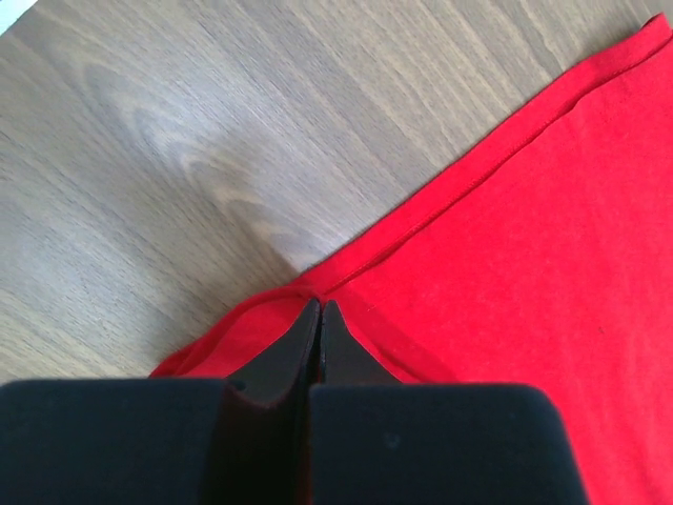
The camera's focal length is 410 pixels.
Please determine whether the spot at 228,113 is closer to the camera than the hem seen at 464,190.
yes
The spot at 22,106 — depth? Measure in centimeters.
15.3 cm
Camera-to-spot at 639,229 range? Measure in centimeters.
25.0 cm
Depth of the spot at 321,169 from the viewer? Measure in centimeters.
18.9 cm
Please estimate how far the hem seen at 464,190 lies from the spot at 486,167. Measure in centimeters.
1.7 cm
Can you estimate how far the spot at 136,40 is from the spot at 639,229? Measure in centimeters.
28.7 cm
